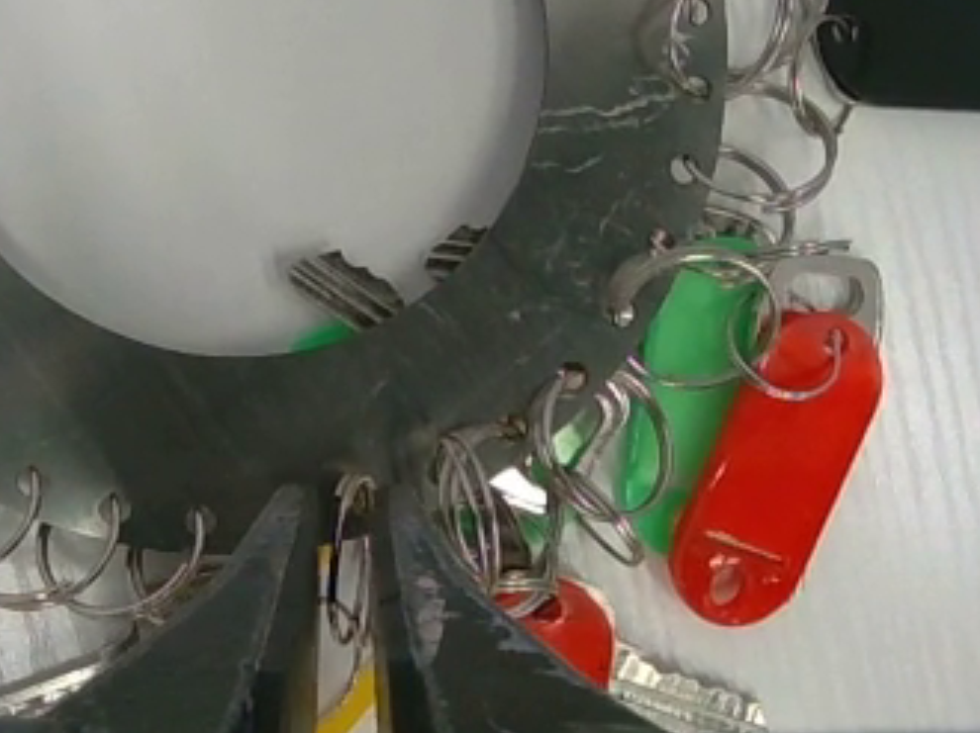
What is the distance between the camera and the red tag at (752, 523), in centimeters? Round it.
Around 17 cm.
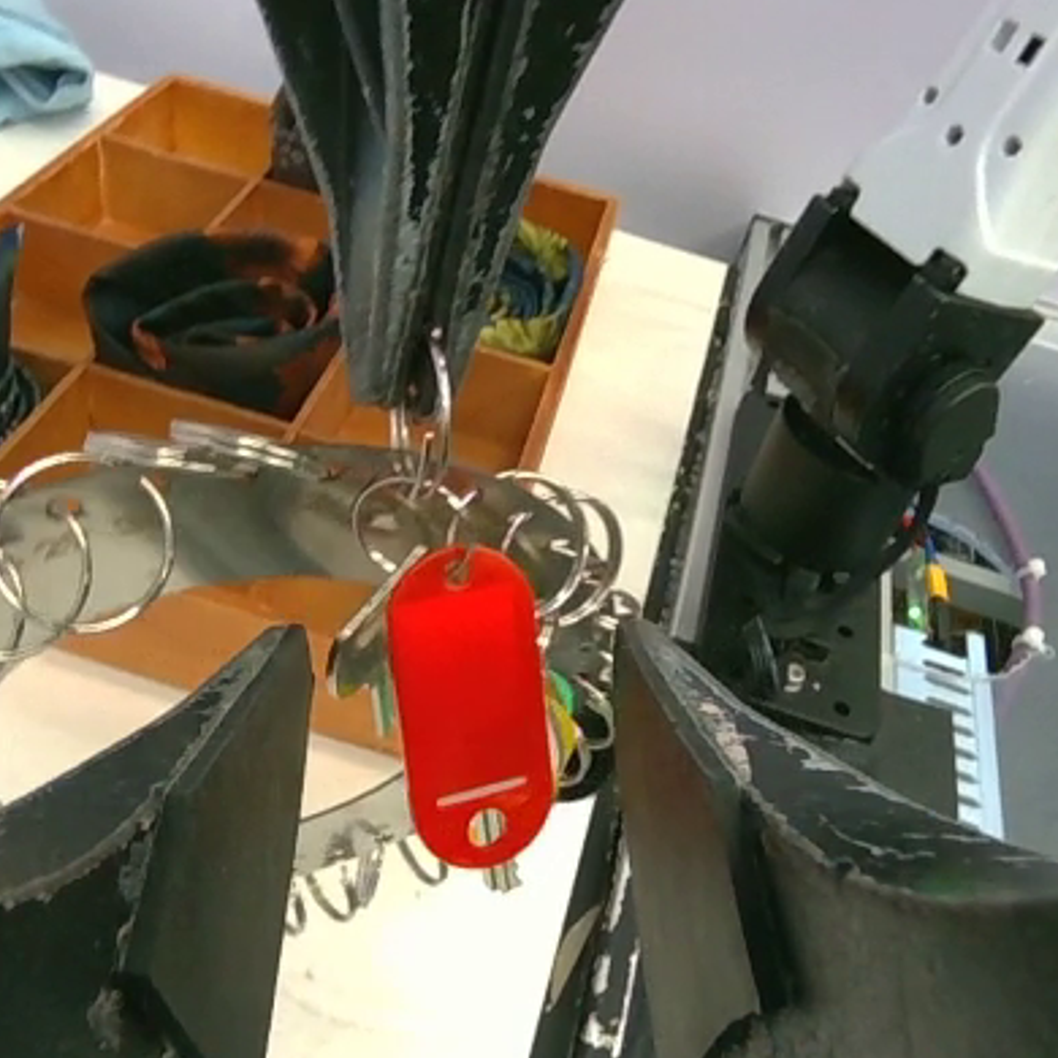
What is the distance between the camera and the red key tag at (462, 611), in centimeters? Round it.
Around 14 cm.
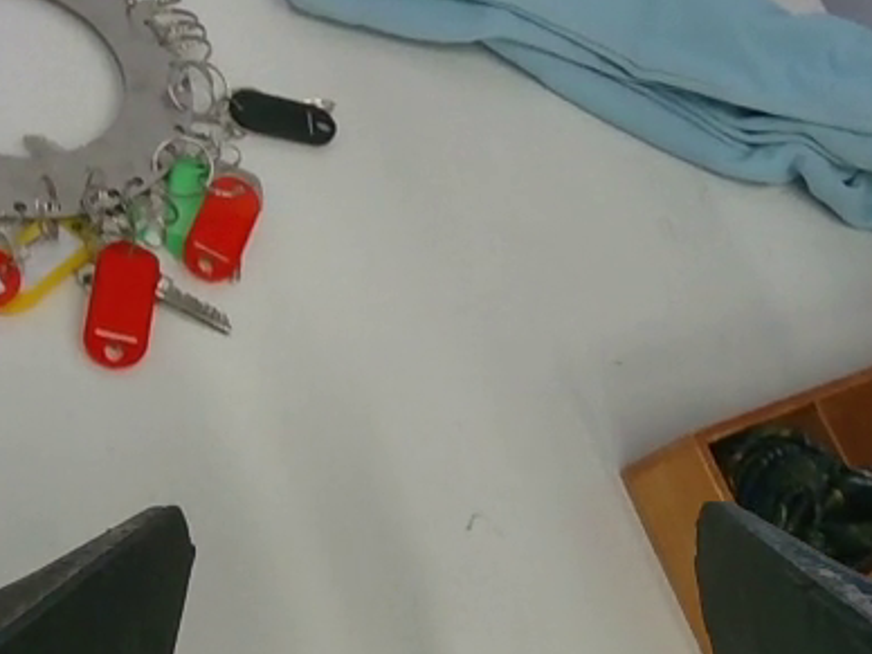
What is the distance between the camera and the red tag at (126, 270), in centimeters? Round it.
Around 32 cm.
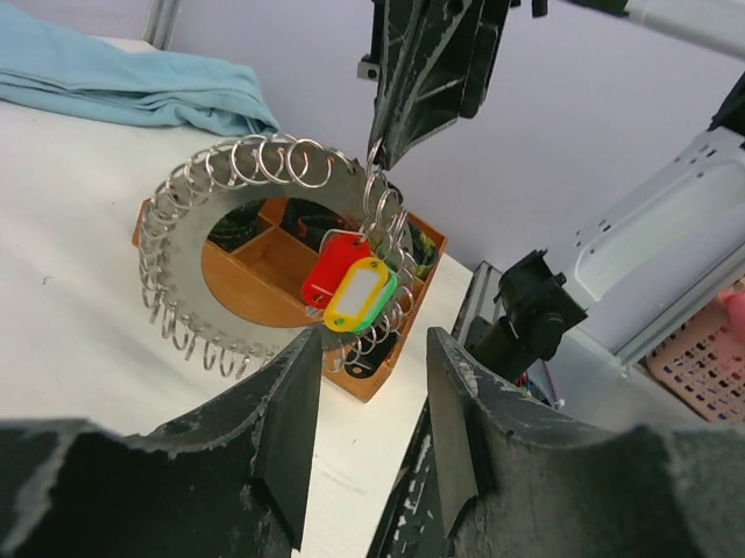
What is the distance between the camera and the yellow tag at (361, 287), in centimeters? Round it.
Around 23 cm.
